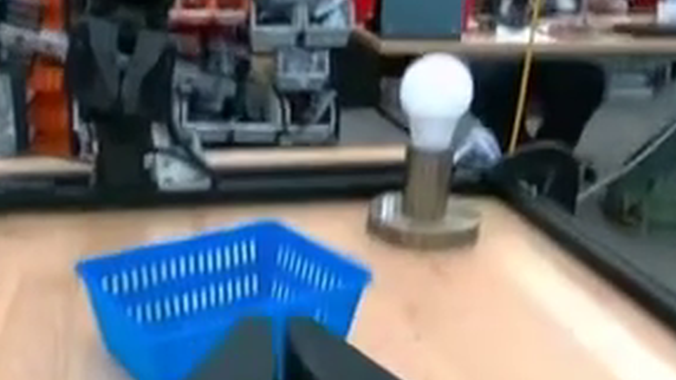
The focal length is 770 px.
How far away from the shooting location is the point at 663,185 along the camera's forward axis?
2.891 metres

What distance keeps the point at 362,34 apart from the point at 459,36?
26.8 cm

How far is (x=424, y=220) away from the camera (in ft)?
2.221

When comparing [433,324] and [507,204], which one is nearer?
[433,324]

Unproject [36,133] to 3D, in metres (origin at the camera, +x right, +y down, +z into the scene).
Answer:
(-1.018, -0.195, 2.459)

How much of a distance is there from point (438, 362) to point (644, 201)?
259.4 centimetres

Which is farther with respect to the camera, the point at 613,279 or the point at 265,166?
the point at 265,166

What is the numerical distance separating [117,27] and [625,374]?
0.392m

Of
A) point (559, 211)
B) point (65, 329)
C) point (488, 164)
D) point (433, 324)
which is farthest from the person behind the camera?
point (488, 164)

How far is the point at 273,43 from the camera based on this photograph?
7.220ft

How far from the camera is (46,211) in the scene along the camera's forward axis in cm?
68.4

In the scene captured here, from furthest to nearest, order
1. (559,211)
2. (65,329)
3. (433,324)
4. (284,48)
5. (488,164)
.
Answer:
(284,48)
(488,164)
(559,211)
(433,324)
(65,329)

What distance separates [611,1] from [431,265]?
2.307 meters

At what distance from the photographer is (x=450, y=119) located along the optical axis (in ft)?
2.153

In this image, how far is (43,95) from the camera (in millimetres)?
2420

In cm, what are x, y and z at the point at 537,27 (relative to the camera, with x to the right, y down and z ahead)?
(58.1, -48.6, 243.8)

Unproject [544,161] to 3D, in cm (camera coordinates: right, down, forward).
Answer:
(19.6, -2.7, 79.0)

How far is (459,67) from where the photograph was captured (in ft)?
2.144

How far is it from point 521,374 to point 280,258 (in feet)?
0.560

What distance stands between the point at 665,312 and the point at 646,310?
14 mm

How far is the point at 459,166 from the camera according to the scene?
0.798 metres

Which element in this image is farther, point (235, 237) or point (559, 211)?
point (559, 211)

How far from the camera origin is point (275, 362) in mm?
88
